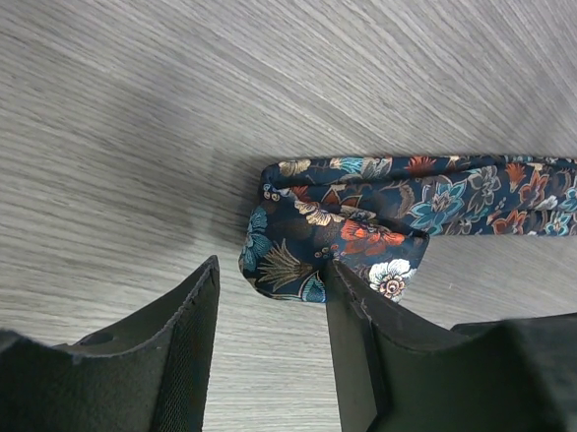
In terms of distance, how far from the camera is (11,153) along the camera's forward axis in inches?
4.67

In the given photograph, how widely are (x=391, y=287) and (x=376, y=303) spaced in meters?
0.074

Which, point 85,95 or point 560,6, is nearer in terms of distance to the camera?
point 85,95

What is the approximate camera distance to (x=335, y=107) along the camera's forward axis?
17.3 cm

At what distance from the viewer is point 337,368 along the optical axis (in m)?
0.120

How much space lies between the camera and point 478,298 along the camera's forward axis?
0.967 ft

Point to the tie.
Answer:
(362, 218)

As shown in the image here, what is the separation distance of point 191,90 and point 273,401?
172mm

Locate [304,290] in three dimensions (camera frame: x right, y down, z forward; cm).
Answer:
(0.6, 2.9, 15.0)

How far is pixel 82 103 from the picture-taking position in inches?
4.89

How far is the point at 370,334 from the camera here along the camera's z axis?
83 mm

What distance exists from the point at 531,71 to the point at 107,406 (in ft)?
0.906

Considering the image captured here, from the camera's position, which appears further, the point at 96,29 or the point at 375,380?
the point at 96,29

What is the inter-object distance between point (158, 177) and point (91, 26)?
0.053 m

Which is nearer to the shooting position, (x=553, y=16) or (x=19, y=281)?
(x=19, y=281)

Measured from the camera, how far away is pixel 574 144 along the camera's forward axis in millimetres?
290

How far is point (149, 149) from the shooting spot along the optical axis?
139mm

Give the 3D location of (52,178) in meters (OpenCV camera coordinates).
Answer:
(-0.078, -0.012, 0.127)
